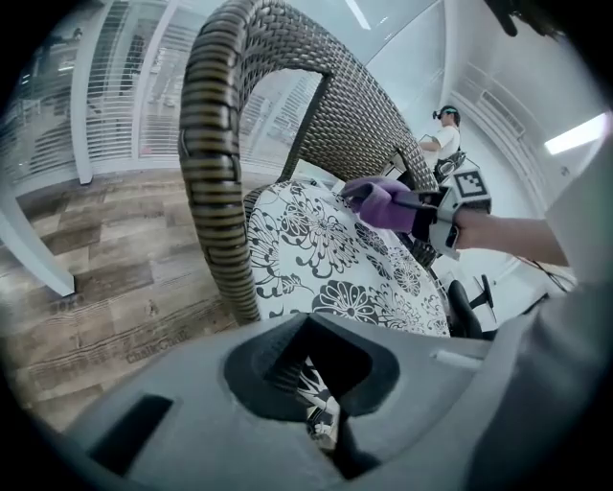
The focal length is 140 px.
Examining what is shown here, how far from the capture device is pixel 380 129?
0.279 m

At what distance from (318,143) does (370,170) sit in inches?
6.51

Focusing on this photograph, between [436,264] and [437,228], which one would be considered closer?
[437,228]

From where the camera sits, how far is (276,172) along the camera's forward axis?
1.131 metres

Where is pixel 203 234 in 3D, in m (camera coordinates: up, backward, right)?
(0.003, -0.044, -0.036)

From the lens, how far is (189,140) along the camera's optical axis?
0.029 m

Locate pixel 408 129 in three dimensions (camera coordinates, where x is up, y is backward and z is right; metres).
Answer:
(0.313, -0.291, 0.277)

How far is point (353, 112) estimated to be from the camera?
238 mm

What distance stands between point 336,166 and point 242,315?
338mm

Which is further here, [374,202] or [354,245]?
[374,202]

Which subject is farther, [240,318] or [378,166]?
[378,166]

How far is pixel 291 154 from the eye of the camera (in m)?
0.251

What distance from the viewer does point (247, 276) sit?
63 millimetres

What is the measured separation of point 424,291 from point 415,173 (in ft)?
1.026

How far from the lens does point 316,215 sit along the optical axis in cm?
22.8

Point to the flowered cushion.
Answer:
(326, 258)

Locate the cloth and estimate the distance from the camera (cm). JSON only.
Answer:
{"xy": [379, 203], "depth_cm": 29.1}

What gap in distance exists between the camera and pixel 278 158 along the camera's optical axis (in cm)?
106.0

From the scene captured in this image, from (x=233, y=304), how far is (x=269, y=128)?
1.144 m
